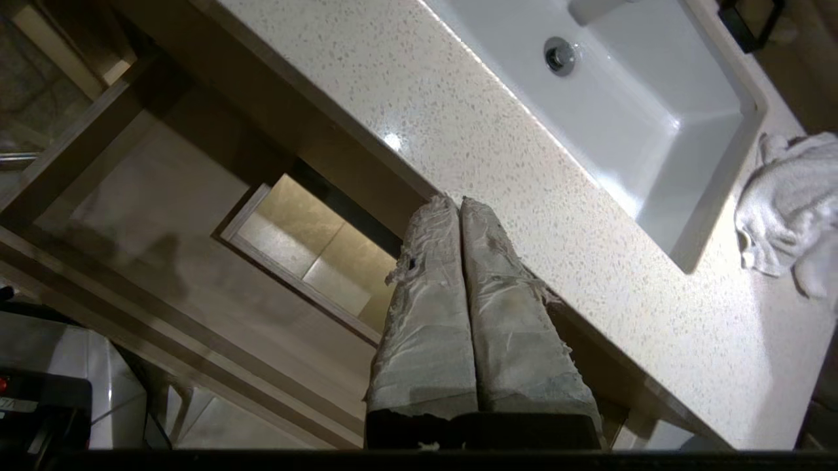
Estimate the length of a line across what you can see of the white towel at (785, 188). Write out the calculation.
True span ≈ 17.3 cm
Endpoints: (785, 139), (785, 273)
Apparent span = 273 − 139 = 134 px
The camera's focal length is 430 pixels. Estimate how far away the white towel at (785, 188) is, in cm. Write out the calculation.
Distance = focal length × true span / apparent span = 430 × 17.3 / 134 = 55.5 cm
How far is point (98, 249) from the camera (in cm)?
69.8
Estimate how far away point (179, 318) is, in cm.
72.1
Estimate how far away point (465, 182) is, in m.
0.366
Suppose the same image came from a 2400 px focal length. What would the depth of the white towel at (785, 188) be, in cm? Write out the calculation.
Distance = focal length × true span / apparent span = 2400 × 17.3 / 134 = 309.9 cm
